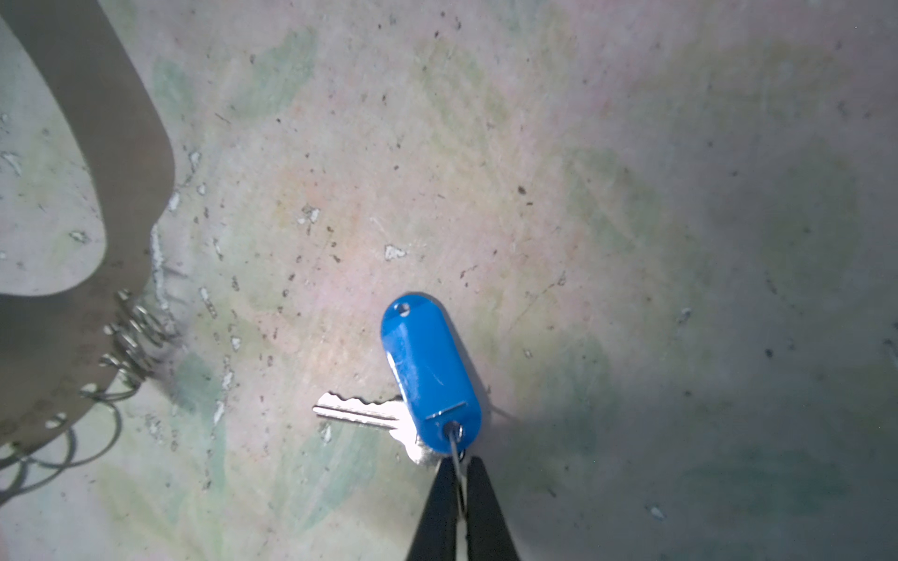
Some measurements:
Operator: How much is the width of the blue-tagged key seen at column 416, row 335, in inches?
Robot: roughly 0.8 inches
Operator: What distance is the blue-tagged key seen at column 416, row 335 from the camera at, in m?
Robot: roughly 0.098 meters
